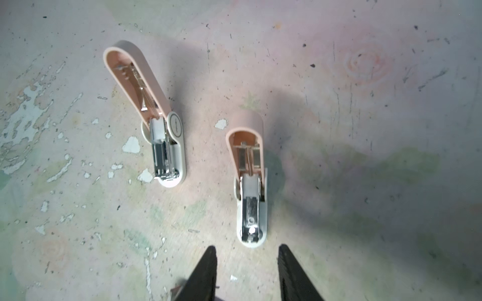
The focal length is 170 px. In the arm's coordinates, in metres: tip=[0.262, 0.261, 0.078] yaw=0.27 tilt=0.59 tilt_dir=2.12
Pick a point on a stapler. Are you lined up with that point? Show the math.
Stapler: at (124, 60)
Going straight down, the gripper lands at: (253, 226)
Error right in the image ≈ -0.086 m
Error up in the image ≈ 0.117 m
Image right, in the arm's axes = (cos(yaw), sin(yaw)) = (cos(0.27), sin(0.27)) = (0.964, 0.267)
Image up, in the arm's axes = (-sin(yaw), cos(yaw)) = (-0.267, 0.964)
Move = error right * image right + error up * image up = -0.086 * (0.964, 0.267) + 0.117 * (-0.267, 0.964) = (-0.114, 0.090) m
Goal = tip + move = (0.262, 0.261) + (-0.114, 0.090) = (0.148, 0.351) m
Distance to move = sqrt((-0.114)^2 + 0.090^2) = 0.145 m
Lined up (within 0.02 m)? 0.145 >= 0.02, so no
